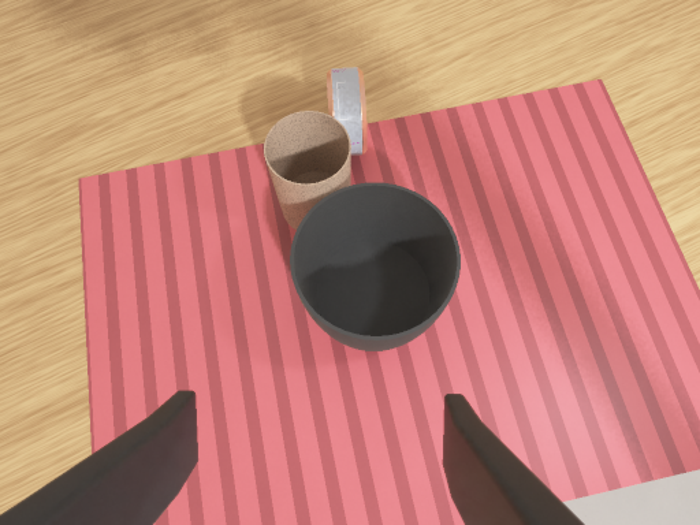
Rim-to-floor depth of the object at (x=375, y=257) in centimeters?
8.8 cm
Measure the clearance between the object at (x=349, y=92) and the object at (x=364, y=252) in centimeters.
6.8 cm
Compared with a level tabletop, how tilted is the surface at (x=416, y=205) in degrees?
86 degrees
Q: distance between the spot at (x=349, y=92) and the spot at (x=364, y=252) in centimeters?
15.1 cm
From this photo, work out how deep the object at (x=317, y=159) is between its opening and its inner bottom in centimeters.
9.5 cm
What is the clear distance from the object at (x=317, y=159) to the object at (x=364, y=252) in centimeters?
0.5 cm
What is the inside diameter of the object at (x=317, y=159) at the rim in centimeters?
7.1 cm
